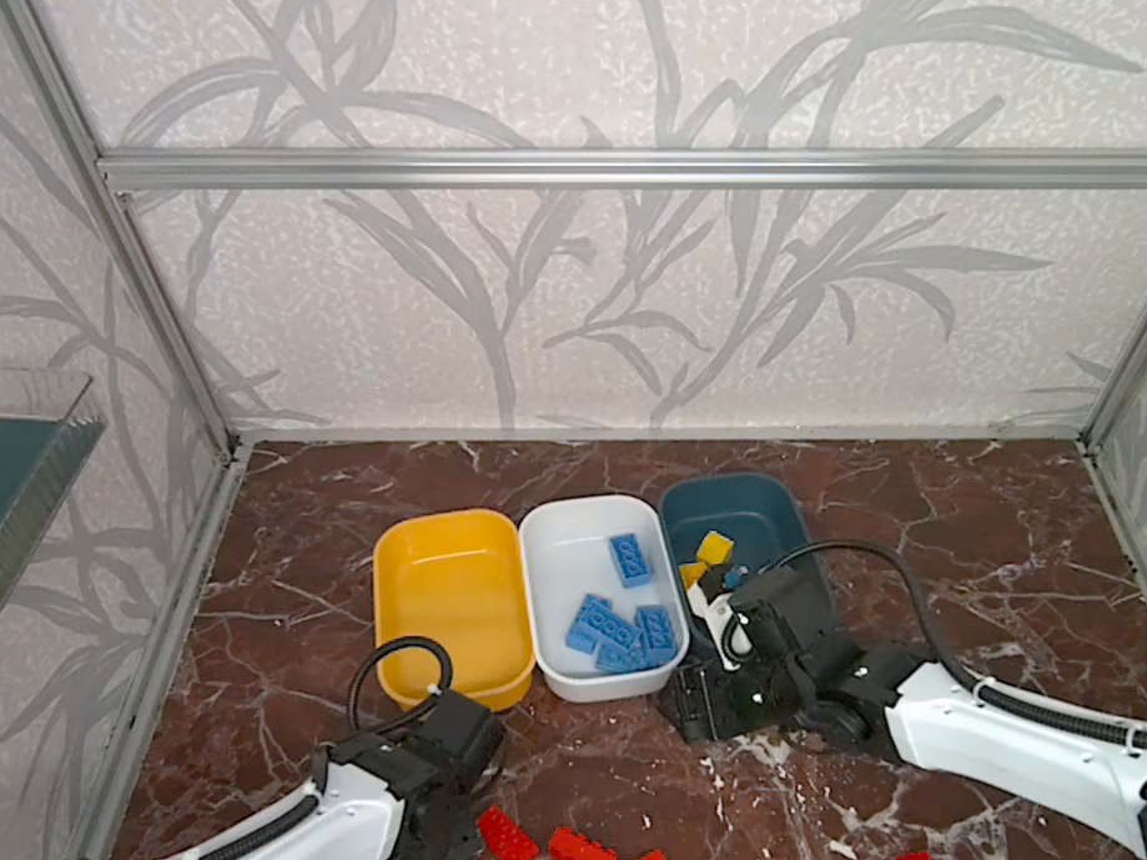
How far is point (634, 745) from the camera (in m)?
0.954
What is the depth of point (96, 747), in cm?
99.7
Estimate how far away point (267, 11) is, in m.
0.859
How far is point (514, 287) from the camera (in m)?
1.102
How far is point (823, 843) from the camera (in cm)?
88.4
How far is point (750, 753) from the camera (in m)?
0.945
